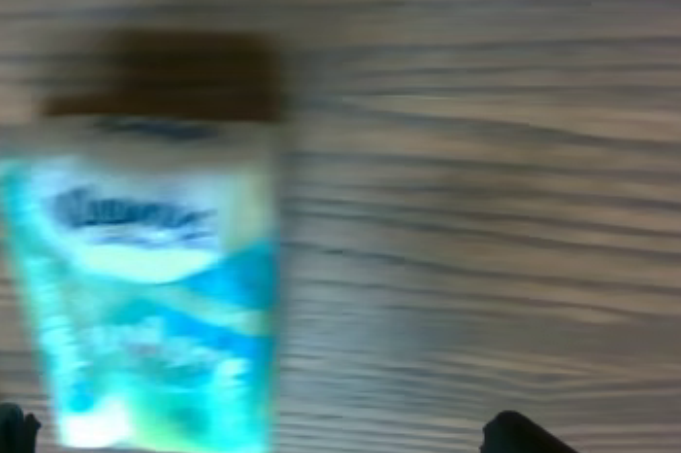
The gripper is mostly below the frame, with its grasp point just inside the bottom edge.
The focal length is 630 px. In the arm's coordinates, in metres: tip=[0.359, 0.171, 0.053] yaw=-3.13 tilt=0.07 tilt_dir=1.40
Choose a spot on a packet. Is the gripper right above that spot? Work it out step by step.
Packet: at (135, 195)
Spot straight below the gripper: (277, 305)
Offset right in the image: about -0.025 m
Offset up in the image: about 0.024 m
Image right, in the arm's axes = (cos(yaw), sin(yaw)) = (cos(-3.13), sin(-3.13)) = (-1.000, -0.012)
Image up, in the arm's axes = (-sin(yaw), cos(yaw)) = (0.012, -1.000)
Move = offset right * image right + offset up * image up = -0.025 * (-1.000, -0.012) + 0.024 * (0.012, -1.000) = (0.025, -0.024) m
Target = tip + move = (0.359, 0.171) + (0.025, -0.024) = (0.384, 0.147) m
Distance to move = sqrt(0.025^2 + (-0.024)^2) = 0.035 m
Lined up (within 0.02 m)? 0.035 >= 0.02, so no
